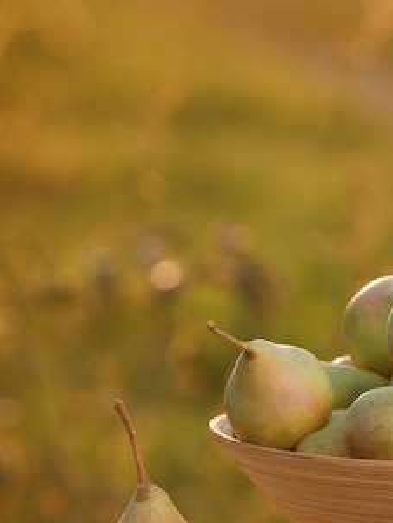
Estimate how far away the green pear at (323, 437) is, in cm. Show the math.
Edges: (295, 451), (348, 451)
True span ≈ 2.8 cm
Apparent span = 348 - 295 = 53 px
Focal length ≈ 4190 px
Distance = focal length · true span / apparent span = 4190 · 2.8 / 53 = 221.4 cm
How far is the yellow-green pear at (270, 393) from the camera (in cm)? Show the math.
Edges: (207, 323), (327, 422)
True span ≈ 8.4 cm
Apparent span = √((327 - 207)² + (422 - 323)²) = 156 px
Distance = focal length · true span / apparent span = 4190 · 8.4 / 156 = 225.6 cm
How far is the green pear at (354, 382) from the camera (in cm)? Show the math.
Edges: (330, 382), (388, 382)
True span ≈ 3.2 cm
Apparent span = 388 - 330 = 58 px
Distance = focal length · true span / apparent span = 4190 · 3.2 / 58 = 231.2 cm
